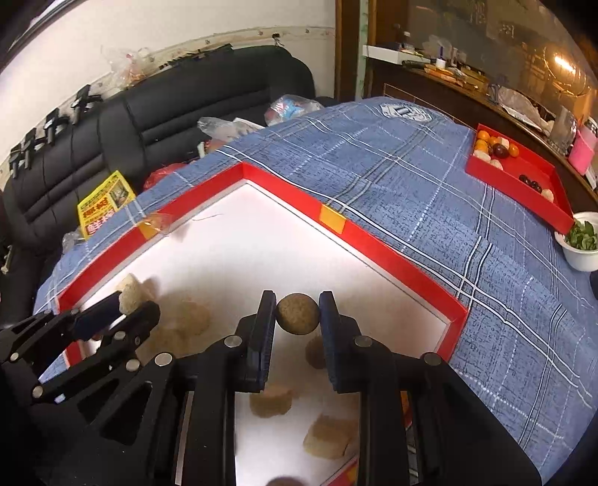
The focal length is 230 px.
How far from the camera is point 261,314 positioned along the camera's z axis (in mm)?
95

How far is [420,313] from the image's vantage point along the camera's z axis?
0.502 feet

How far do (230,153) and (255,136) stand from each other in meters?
0.057

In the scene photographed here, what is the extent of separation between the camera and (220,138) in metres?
0.717

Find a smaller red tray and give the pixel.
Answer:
[523,183]

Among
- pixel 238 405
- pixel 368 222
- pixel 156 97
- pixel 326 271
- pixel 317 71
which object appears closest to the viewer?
pixel 238 405

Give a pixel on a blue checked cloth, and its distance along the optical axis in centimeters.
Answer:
(429,187), 25.0 centimeters

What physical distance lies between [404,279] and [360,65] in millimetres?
1301

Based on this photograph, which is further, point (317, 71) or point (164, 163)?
point (317, 71)

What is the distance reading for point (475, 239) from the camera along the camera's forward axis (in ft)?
0.637

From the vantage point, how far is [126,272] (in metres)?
0.179

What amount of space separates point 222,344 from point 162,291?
0.128 meters

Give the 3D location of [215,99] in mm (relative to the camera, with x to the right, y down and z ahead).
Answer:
(-353, -635, 824)

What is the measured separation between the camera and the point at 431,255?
0.189 meters

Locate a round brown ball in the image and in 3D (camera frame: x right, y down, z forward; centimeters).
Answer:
[297,313], at (0.1, 3.2, 10.2)

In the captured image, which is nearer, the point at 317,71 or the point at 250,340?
the point at 250,340

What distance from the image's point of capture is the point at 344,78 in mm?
1013

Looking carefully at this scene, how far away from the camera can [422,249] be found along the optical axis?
0.193 metres

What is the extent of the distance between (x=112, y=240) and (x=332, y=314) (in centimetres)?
24.0

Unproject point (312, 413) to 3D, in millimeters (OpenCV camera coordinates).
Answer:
(10, 106, 115)

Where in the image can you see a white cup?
(580, 254)
